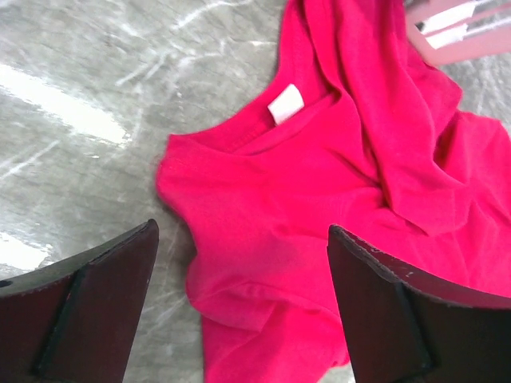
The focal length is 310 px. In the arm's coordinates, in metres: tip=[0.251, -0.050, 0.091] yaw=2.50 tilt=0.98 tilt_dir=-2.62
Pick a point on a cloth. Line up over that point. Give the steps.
Cloth: at (380, 159)
Going straight down, the gripper lands at: (199, 219)
Gap right in the image ≈ 0.165 m
Gap up in the image ≈ 0.046 m
Image right, in the arm's axes = (cos(yaw), sin(yaw)) = (cos(2.50), sin(2.50)) = (-0.801, 0.598)
Image up, in the arm's axes = (-sin(yaw), cos(yaw)) = (-0.598, -0.801)
Move = gap right * image right + gap up * image up = 0.165 * (-0.801, 0.598) + 0.046 * (-0.598, -0.801) = (-0.160, 0.062) m
Goal = tip + move = (0.251, -0.050) + (-0.160, 0.062) = (0.091, 0.012) m
Distance to move = sqrt((-0.160)^2 + 0.062^2) = 0.172 m
Already lined up (within 0.02 m)? 0.172 >= 0.02, so no
